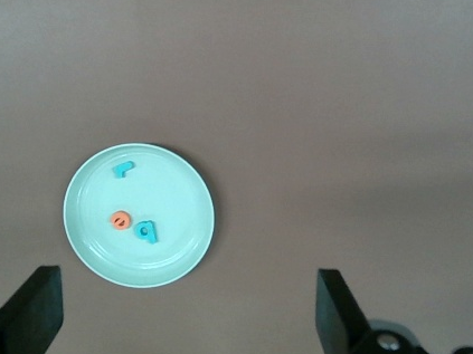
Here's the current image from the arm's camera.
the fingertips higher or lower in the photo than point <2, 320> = higher
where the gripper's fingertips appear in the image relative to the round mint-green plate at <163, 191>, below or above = below
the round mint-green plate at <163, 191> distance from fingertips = 42.1 cm
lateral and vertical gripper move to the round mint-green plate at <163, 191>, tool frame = 6.3 cm to the left and 8.2 cm down
